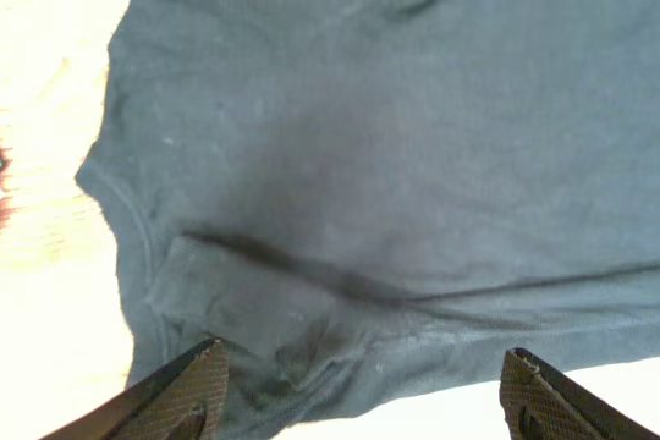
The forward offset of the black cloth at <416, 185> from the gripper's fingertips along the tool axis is 169 mm.
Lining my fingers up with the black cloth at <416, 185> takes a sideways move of 32 mm to the right.
